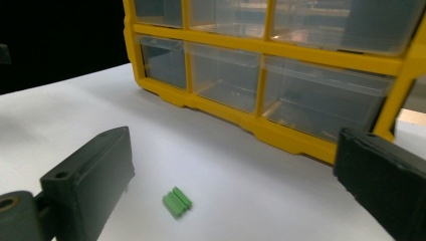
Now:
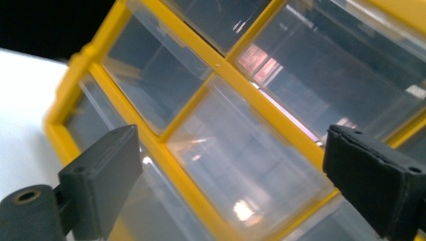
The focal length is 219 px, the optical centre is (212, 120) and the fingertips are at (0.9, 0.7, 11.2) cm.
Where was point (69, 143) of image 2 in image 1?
[161, 84]
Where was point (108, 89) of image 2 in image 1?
[159, 32]
